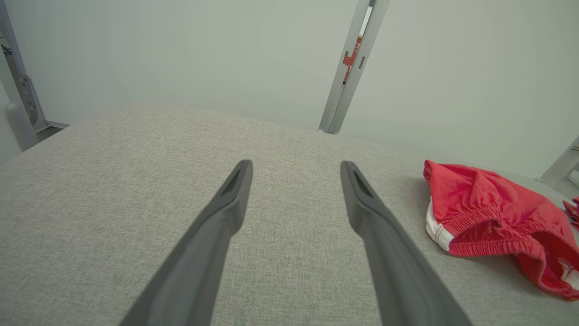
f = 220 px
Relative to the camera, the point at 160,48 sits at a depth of 64.2 cm.
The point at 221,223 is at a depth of 7.3 cm.
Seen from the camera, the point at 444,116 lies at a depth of 76.2 cm.
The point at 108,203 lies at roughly 21.1 cm from the camera.
